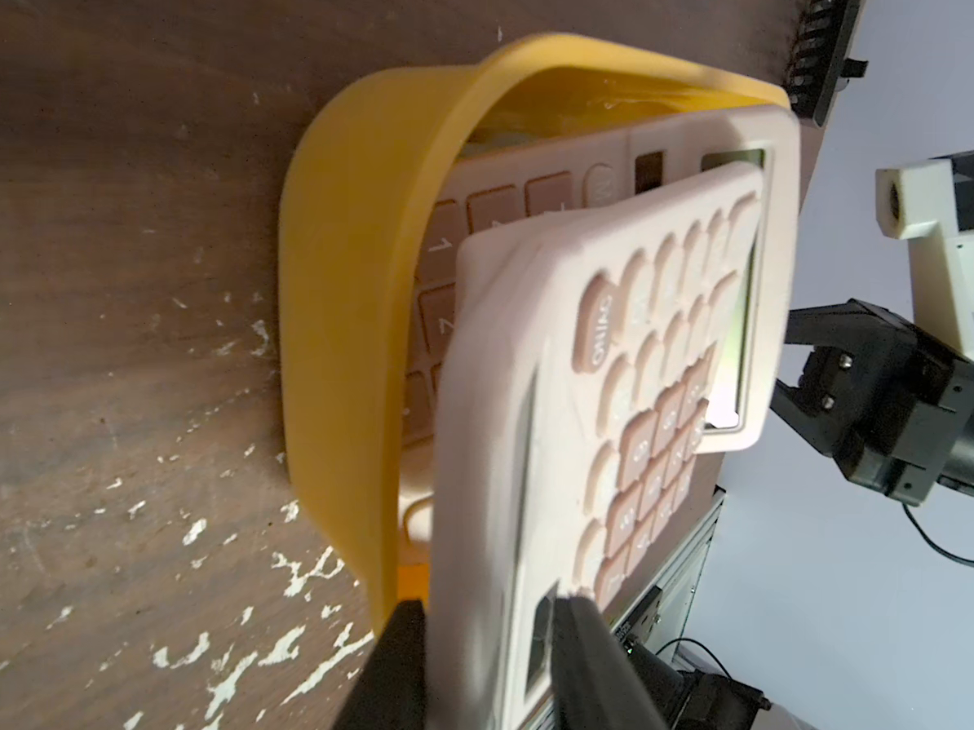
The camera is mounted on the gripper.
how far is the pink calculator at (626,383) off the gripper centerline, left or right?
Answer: 1.0in to the right
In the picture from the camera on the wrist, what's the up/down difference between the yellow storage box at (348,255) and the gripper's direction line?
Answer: 1.9in up
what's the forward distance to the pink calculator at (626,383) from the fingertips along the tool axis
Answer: 0.8in
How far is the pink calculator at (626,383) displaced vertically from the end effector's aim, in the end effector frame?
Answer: 1.3in up
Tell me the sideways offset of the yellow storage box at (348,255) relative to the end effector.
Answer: 1.1in to the left
